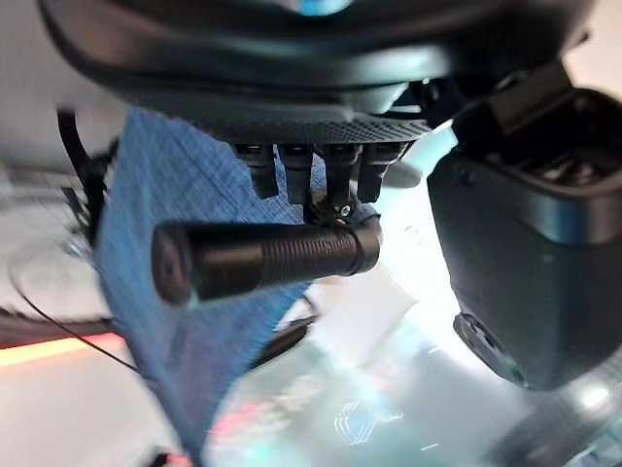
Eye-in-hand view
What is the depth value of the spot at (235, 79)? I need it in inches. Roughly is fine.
2
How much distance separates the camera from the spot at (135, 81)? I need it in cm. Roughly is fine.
5
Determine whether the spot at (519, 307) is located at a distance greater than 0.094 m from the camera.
No
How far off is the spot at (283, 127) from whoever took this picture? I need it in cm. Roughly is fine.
7
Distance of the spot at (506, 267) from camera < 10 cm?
Yes
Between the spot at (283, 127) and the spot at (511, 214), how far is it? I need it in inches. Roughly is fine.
2
